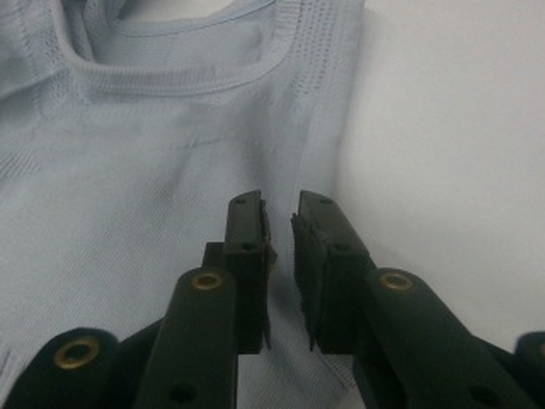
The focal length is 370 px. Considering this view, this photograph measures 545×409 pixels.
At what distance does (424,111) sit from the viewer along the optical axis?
182mm

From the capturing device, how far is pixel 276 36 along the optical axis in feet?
0.64

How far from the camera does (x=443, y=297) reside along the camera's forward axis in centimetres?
14.3

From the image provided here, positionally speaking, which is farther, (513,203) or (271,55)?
(271,55)

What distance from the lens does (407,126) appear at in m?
0.18

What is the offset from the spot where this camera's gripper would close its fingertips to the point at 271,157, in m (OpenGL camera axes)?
(0.000, 0.027, -0.055)

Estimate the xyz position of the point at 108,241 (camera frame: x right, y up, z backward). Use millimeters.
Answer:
(-70, -16, -152)

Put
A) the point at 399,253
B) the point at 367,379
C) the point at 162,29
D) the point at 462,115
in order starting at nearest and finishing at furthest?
1. the point at 367,379
2. the point at 399,253
3. the point at 462,115
4. the point at 162,29

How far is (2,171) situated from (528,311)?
23.7 centimetres

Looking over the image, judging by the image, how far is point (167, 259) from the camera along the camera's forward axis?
14.5 centimetres

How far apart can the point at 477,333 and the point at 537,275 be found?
3.3 centimetres

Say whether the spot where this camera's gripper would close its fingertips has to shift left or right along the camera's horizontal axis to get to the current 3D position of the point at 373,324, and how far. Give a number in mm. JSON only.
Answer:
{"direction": "right", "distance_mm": 18}

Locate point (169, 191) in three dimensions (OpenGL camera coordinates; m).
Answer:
(-0.047, 0.006, -0.163)

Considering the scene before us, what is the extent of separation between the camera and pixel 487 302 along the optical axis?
142 mm

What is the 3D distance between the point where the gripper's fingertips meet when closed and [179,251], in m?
0.05

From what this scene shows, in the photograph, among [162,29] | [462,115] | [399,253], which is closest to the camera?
[399,253]

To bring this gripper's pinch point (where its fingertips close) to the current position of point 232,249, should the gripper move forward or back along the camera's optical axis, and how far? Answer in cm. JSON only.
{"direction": "back", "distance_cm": 3.3}

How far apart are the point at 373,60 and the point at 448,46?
0.04 meters

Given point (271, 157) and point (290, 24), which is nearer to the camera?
point (271, 157)

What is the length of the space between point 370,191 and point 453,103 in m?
0.07

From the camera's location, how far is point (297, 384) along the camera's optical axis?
0.10 m

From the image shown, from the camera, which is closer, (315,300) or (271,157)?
(315,300)

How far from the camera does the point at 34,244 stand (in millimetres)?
156

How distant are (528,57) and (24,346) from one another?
261mm

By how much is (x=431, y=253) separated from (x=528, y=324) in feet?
0.13

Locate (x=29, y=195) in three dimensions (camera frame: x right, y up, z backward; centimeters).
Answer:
(-11.6, 0.5, -16.8)

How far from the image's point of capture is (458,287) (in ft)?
0.47
